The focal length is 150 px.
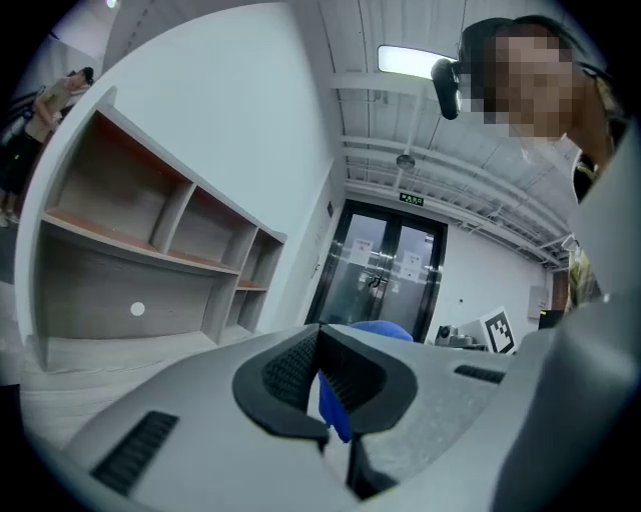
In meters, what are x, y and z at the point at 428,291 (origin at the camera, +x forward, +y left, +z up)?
(2.134, -1.767, -0.601)

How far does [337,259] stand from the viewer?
2.562 m

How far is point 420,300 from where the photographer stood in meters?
2.137

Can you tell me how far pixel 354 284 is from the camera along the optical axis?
7.959ft

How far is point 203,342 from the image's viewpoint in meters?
0.488

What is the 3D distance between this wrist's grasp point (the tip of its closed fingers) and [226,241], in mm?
671

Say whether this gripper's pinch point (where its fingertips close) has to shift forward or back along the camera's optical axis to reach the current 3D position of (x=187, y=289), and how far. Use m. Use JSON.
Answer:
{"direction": "forward", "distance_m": 0.367}

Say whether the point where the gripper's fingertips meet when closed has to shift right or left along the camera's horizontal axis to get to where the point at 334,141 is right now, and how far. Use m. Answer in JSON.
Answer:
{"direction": "right", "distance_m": 0.144}

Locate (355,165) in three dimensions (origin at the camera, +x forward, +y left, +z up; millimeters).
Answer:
(2059, -529, 1353)

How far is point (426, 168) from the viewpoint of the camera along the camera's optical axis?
1472mm

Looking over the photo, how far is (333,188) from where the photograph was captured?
1.912 metres

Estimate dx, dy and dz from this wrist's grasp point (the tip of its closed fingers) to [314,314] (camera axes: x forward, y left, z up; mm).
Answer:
(2301, 90, -940)

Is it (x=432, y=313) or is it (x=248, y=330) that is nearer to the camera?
(x=248, y=330)

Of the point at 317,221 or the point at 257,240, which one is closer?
the point at 257,240

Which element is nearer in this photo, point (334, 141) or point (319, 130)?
point (319, 130)

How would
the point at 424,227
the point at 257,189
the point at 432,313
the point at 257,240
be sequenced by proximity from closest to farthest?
the point at 257,189
the point at 257,240
the point at 432,313
the point at 424,227

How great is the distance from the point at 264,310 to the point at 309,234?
917mm

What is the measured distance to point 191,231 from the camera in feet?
1.484

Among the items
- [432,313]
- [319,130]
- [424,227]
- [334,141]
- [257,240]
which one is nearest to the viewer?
[257,240]

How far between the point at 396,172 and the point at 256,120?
6.623 feet

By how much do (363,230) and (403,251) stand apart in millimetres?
780

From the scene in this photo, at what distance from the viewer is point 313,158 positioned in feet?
3.733

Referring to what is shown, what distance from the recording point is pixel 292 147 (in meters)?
0.843

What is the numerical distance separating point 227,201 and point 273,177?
0.445m

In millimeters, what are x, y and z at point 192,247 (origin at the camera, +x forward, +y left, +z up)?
(471, 477, 28)

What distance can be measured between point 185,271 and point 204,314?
0.803ft

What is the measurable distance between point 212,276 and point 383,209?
2736 millimetres
